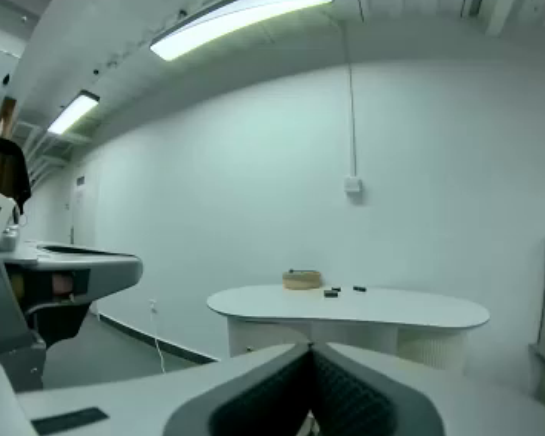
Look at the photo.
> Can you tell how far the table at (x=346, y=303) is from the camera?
approx. 0.973 m
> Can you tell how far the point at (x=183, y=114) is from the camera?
approx. 2.138 m
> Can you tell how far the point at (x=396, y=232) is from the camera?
approx. 1.200 m
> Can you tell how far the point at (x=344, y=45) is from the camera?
approx. 1.443 m
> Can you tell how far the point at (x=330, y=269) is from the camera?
approx. 1.363 m
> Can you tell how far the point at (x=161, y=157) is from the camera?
approx. 2.222 m
